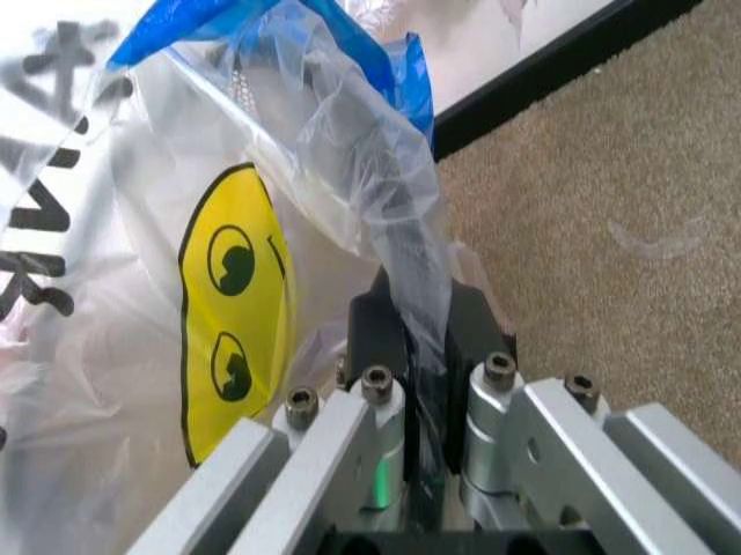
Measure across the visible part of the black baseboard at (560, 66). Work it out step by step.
Actual span ≈ 4.4 cm
Edge pixels: (547, 45), (569, 80)
Span in pixels = √((569 − 547)² + (80 − 45)²) = 41 px
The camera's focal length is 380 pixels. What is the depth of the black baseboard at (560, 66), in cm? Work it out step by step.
Depth = focal length × actual span / span in pixels = 380 × 4.4 / 41 = 40.8 cm
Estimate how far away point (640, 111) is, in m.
0.372
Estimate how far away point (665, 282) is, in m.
0.322
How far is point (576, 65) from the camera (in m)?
0.407
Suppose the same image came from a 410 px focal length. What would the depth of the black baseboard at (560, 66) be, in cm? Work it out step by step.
Depth = focal length × actual span / span in pixels = 410 × 4.4 / 41 = 44.0 cm
